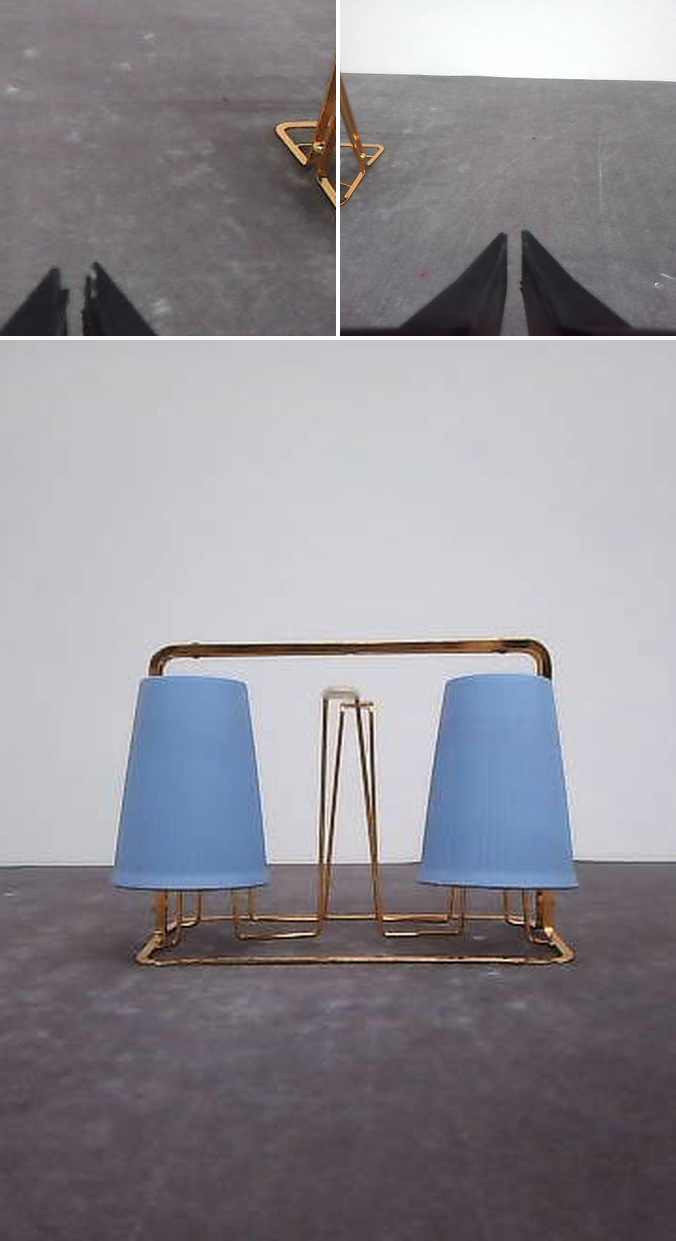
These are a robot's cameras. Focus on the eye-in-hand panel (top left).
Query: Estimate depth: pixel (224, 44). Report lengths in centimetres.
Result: Approx. 58.9 centimetres.
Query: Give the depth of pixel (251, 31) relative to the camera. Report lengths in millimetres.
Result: Approx. 621 millimetres.
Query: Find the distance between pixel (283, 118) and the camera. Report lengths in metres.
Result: Approx. 0.476 metres.
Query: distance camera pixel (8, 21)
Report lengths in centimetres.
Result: Approx. 58.9 centimetres.
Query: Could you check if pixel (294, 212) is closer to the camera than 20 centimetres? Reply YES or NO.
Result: NO.
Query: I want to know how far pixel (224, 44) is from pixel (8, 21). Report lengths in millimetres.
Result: Approx. 201 millimetres.
